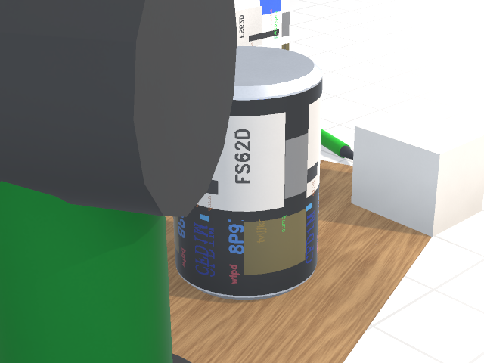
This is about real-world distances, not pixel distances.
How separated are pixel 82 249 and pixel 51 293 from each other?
0.61 inches

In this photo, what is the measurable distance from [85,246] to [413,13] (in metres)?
0.80

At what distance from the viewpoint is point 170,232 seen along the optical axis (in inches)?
19.34

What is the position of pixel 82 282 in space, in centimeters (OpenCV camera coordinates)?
(-4.3, 2.7, 23.5)

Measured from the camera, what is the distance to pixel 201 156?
0.792 feet

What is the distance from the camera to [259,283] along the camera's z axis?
1.367 ft

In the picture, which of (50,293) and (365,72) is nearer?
(50,293)

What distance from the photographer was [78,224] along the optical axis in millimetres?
228

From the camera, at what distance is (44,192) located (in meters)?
0.22

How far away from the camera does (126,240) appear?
238mm

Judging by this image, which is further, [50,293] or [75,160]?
[50,293]

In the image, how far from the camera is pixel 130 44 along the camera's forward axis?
0.19 meters

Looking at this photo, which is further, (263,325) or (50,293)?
(263,325)

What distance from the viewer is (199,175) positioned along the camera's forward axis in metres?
0.24

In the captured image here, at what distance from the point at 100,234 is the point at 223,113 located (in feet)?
0.18

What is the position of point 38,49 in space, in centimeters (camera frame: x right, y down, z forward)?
(-4.6, -3.0, 19.6)

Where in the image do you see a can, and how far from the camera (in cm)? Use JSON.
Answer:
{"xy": [260, 184], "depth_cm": 39.5}

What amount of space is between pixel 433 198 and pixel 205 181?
10.05 inches
